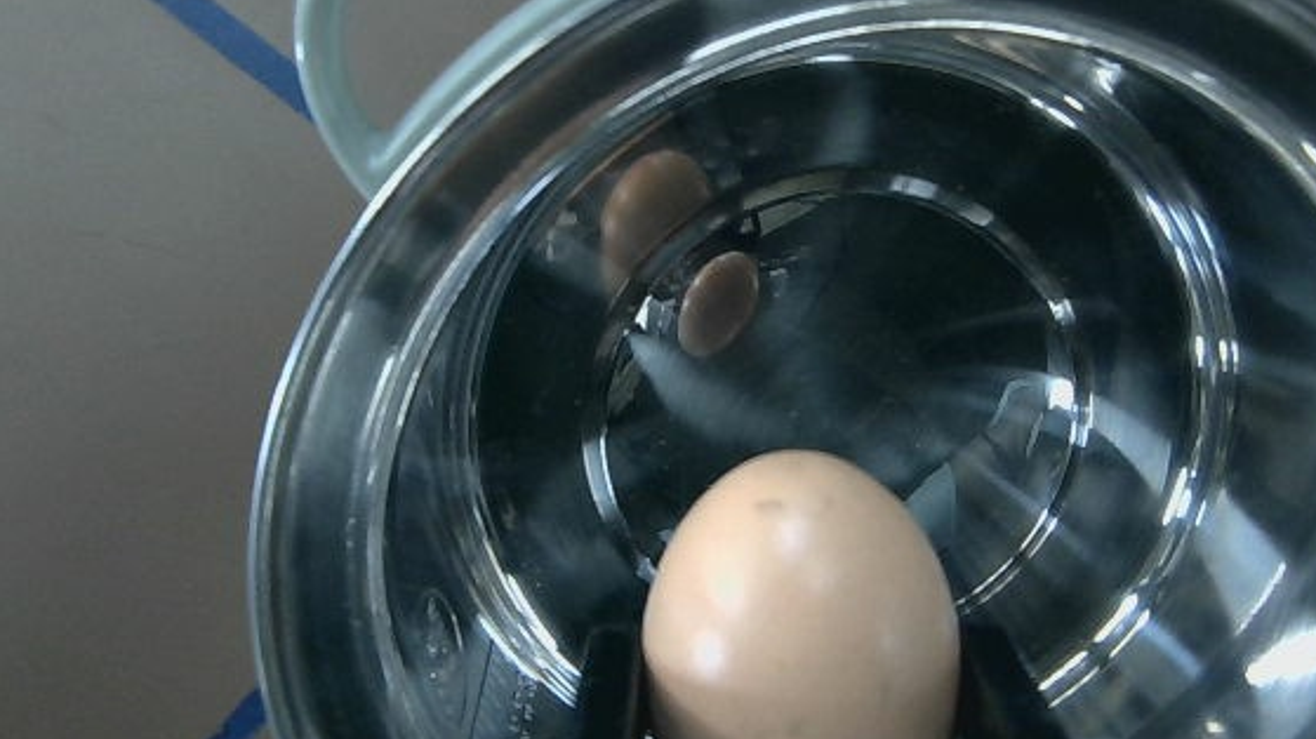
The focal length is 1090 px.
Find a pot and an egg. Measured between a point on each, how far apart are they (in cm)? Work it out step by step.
Pot: pixel (1079, 224), depth: about 27.8 cm
Egg: pixel (796, 613), depth: about 13.3 cm
Offset across the image: about 10.0 cm
Depth offset = 27.8 - 13.3 = 14.5 cm
Total distance = sqrt(offset across the image^2 + depth offset^2) = sqrt(10.0^2 + 14.5^2) = 17.6 cm
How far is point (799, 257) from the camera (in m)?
0.285
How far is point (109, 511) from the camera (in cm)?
32.0
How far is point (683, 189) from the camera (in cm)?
26.7
